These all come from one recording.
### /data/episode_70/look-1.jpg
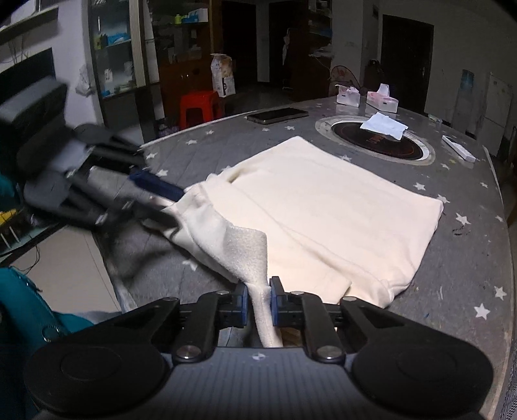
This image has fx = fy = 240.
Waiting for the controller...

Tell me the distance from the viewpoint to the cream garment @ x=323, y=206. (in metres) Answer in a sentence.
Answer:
The range from the camera to the cream garment @ x=323, y=206 is 0.279 metres.
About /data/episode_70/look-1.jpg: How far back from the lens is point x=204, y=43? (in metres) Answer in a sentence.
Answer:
By my estimate, point x=204, y=43 is 1.967 metres from the camera.
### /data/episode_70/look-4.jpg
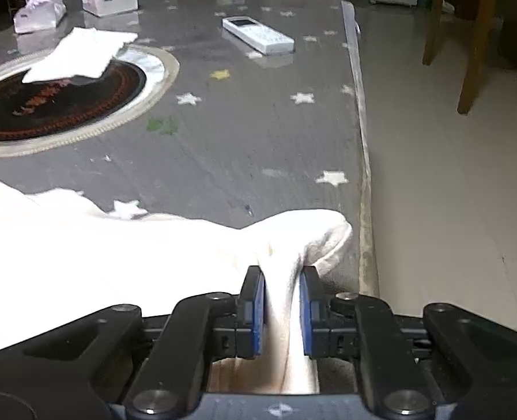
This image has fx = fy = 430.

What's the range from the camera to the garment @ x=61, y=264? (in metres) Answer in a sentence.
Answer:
The garment @ x=61, y=264 appears at a camera distance of 0.191 metres.
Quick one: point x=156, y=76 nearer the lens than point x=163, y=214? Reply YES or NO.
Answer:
NO
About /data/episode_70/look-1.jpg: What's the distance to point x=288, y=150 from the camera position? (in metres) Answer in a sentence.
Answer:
Relative to the camera, point x=288, y=150 sits at a depth of 0.390 metres.
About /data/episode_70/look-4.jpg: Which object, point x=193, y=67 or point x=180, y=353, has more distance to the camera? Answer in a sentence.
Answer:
Between point x=193, y=67 and point x=180, y=353, the more distant from the lens is point x=193, y=67.
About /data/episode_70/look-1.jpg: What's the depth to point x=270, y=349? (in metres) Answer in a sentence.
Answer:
The image puts point x=270, y=349 at a depth of 0.058 metres.
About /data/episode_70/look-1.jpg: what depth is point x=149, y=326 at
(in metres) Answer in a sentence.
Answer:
The camera is separated from point x=149, y=326 by 0.065 metres.
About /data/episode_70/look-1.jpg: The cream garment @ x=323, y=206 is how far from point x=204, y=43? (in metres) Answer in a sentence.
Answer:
The distance from point x=204, y=43 to the cream garment @ x=323, y=206 is 2.608 metres.
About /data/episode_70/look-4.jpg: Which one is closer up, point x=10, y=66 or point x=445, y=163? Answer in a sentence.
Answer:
Point x=10, y=66 and point x=445, y=163 differ in depth, and the closer of them is point x=10, y=66.
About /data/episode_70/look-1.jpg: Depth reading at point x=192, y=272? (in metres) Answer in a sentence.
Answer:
The camera is separated from point x=192, y=272 by 0.216 metres.
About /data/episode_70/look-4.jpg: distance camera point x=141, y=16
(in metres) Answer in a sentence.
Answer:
Along the camera's viewing axis, point x=141, y=16 is 0.707 metres out.
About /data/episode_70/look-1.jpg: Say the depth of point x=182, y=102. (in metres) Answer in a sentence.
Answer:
The distance between the lens and point x=182, y=102 is 1.880 metres.
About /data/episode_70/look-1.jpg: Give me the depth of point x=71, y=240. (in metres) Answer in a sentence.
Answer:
By my estimate, point x=71, y=240 is 1.193 metres from the camera.
